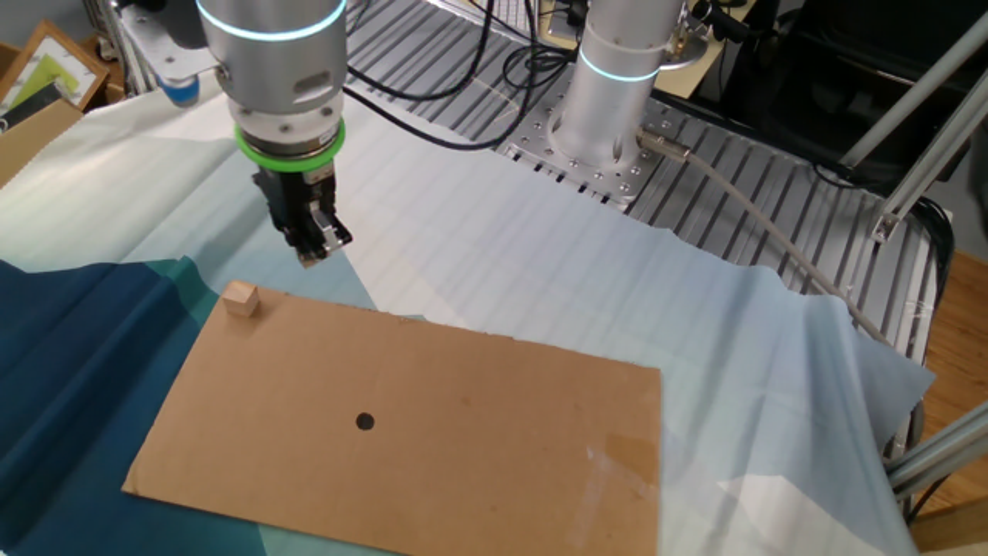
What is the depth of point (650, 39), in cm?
96.8
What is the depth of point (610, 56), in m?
0.996
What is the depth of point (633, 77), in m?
1.017
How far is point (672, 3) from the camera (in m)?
0.932
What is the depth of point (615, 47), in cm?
98.2
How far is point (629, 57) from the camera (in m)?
0.989
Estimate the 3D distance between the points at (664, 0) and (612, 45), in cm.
9.3
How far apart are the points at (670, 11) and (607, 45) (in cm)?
9.5
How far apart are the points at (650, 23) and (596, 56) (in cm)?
9.3
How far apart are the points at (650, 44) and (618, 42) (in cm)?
4.5
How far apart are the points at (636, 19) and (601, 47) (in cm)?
6.9
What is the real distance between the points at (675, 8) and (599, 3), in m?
0.102
